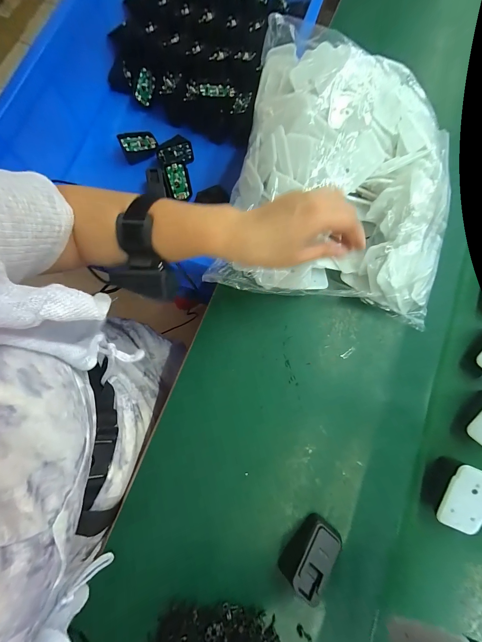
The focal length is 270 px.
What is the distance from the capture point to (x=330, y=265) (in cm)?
33.7

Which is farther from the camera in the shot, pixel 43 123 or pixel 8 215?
pixel 43 123

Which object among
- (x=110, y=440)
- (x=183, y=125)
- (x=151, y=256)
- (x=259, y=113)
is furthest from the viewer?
(x=183, y=125)

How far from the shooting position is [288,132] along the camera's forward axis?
0.308 meters

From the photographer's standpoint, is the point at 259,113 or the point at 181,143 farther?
the point at 181,143

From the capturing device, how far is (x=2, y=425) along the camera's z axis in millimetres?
157

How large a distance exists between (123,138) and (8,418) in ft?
1.729

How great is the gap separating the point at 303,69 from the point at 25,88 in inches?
16.11

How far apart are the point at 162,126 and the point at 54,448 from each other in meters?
0.589

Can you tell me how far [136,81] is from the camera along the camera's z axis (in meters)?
0.521

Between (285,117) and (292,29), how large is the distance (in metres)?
0.130

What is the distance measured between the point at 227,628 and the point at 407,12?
0.976 meters

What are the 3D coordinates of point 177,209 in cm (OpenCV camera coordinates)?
(-5.8, -10.1, 24.1)

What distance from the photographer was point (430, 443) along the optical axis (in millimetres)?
325

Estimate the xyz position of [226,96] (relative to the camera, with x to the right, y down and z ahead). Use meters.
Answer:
(-0.026, -0.398, 0.474)

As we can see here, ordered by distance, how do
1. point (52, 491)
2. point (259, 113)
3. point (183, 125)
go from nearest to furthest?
point (52, 491) < point (259, 113) < point (183, 125)

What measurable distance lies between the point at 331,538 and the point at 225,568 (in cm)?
13.2

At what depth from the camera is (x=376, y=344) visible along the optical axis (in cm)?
33.9

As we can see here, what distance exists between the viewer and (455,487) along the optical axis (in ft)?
0.915

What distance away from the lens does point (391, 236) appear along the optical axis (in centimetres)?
32.0

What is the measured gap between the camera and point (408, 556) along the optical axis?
711 millimetres

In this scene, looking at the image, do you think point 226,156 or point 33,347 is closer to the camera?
point 33,347

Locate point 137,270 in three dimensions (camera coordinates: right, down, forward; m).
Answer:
(-0.104, -0.052, 0.270)
